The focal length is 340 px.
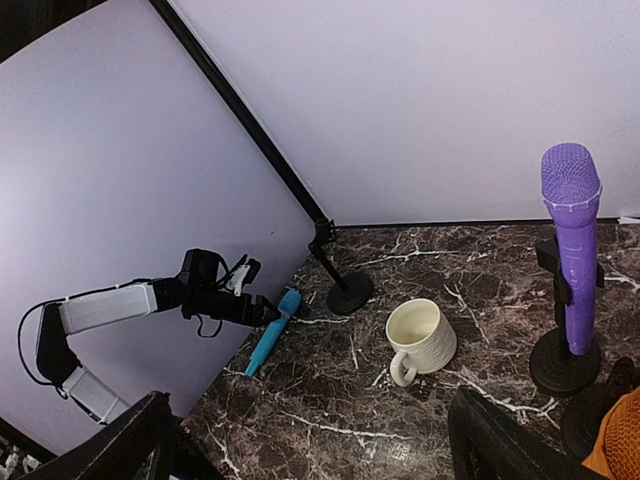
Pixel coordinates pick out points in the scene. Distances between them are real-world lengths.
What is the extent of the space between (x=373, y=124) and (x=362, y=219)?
1.093 ft

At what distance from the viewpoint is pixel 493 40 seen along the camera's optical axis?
42.4cm

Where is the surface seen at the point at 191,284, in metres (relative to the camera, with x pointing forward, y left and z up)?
(0.622, 0.227, -0.082)

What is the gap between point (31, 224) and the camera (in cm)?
57.0

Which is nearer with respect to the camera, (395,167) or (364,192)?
(395,167)

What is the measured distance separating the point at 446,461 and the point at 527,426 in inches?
16.79

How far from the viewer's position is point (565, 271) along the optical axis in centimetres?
23.5

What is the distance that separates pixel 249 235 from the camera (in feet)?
3.06

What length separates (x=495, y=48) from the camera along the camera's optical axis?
433 millimetres

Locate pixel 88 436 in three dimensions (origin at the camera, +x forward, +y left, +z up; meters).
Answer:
(0.620, 0.542, -0.476)

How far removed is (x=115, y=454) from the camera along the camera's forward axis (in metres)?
0.06

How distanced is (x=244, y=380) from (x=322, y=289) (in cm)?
29.0

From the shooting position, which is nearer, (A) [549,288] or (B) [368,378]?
(A) [549,288]

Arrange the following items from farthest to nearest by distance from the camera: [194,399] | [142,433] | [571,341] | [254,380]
[194,399] → [254,380] → [571,341] → [142,433]

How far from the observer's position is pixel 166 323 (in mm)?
766

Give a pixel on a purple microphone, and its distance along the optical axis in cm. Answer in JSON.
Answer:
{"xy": [570, 240], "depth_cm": 21.0}

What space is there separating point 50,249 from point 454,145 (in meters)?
0.88

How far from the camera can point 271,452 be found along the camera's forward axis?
0.54 metres
